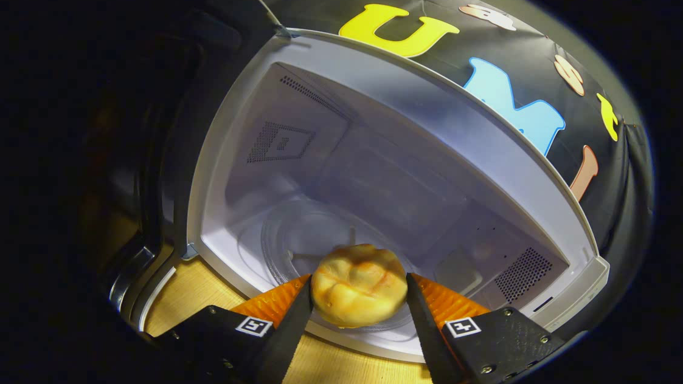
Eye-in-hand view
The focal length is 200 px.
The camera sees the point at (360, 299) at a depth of 4.1 in.
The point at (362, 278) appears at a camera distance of 4.4 in.
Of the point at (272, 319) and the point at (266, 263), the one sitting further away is the point at (266, 263).
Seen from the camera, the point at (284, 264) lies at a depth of 7.9 in.
